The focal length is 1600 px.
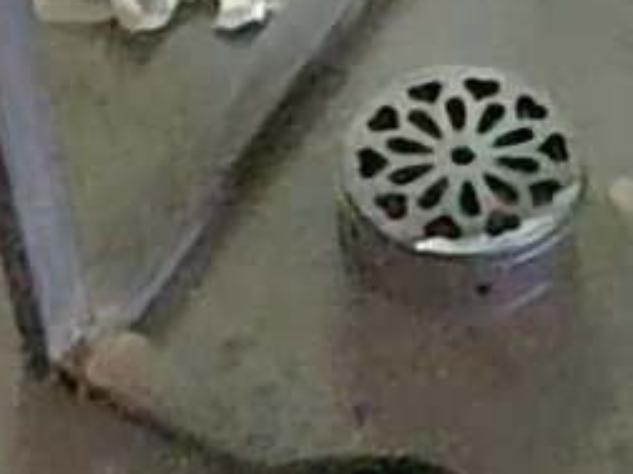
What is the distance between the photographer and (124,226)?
0.940m

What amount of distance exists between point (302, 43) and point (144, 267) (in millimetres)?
189

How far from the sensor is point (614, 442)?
85.5cm

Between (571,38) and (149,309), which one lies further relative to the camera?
(571,38)

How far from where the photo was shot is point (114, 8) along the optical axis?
1032 millimetres

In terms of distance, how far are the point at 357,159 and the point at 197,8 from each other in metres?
0.185

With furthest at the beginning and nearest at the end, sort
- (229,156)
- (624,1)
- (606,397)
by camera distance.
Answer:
(624,1), (229,156), (606,397)

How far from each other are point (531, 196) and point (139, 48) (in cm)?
28.2

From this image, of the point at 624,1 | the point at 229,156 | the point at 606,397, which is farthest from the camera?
the point at 624,1

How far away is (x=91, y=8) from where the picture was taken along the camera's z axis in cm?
103.2

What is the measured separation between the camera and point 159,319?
88.0 cm

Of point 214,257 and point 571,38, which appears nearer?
point 214,257

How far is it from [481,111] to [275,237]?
138mm

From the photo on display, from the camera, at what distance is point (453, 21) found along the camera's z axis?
3.705 ft

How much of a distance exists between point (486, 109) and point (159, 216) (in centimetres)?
20.1

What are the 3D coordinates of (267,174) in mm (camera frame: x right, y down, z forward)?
(-29, -37, 951)

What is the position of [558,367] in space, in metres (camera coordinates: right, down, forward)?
(0.133, 0.071, 0.869)

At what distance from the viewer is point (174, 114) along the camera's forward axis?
38.94 inches

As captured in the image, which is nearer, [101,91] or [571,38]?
[101,91]

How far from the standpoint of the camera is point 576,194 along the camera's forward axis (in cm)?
89.3

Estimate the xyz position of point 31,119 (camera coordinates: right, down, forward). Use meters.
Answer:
(-0.154, -0.064, 0.873)

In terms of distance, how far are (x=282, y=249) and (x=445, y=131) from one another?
0.376 ft

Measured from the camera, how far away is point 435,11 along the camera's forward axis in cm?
113.1
